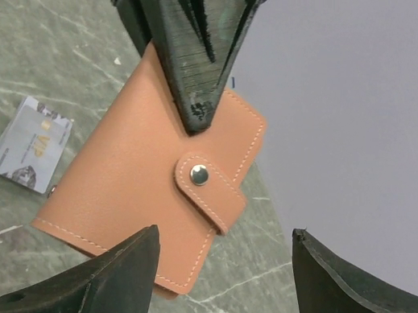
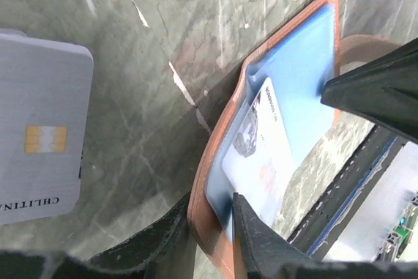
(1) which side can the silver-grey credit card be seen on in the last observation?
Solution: left
